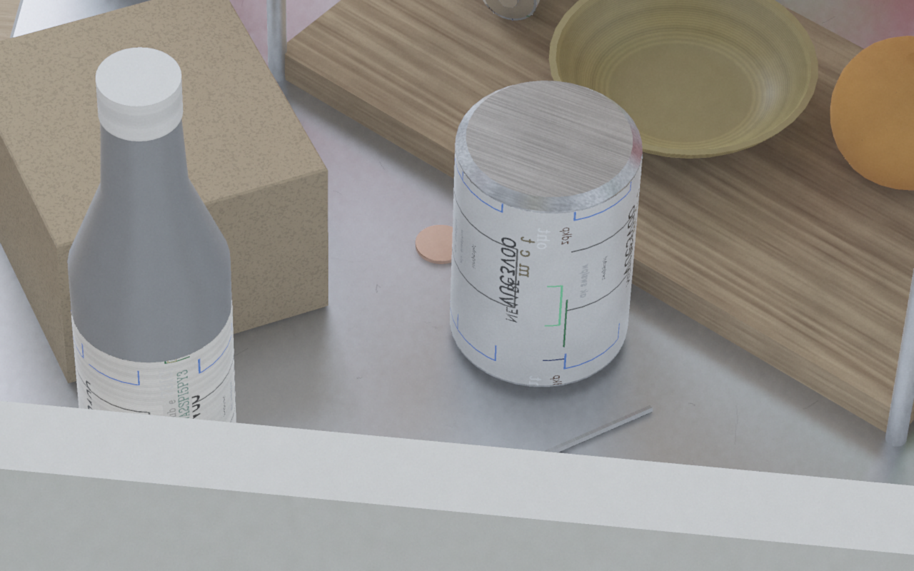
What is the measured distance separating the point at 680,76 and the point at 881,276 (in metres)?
0.14

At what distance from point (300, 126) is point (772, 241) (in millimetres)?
209

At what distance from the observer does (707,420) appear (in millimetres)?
1446

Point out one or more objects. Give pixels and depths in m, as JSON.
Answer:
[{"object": "can", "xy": [543, 232], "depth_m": 1.385}]

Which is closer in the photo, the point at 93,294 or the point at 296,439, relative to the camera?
the point at 296,439

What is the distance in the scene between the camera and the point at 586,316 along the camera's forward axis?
4.681 ft

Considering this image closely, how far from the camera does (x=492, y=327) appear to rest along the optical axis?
1.43 metres

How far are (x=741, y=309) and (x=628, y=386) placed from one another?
2.28 inches

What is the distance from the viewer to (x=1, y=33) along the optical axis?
114.28 inches

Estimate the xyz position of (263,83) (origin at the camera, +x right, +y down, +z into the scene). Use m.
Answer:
(-0.079, -0.083, 1.459)

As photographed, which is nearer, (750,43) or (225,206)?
(225,206)

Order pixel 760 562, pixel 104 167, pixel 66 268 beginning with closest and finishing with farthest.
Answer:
pixel 760 562
pixel 104 167
pixel 66 268

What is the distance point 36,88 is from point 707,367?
0.30 m

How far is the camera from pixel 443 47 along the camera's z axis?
1574mm

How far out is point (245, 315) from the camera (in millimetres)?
1467

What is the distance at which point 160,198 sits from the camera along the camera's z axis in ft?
4.15

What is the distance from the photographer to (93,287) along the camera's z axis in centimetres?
129.1

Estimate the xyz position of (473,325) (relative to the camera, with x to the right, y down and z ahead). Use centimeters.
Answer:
(0.7, 1.6, 144.3)
